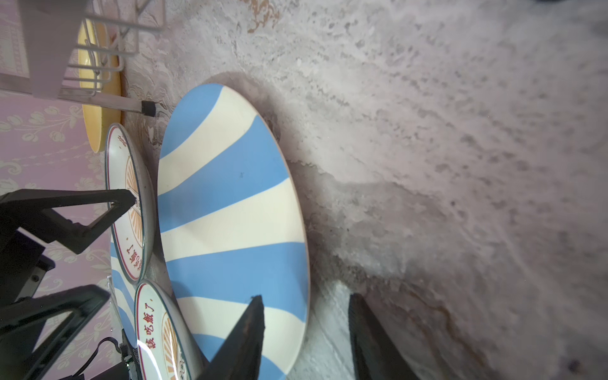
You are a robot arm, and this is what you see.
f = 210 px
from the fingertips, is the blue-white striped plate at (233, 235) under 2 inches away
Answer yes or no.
No.
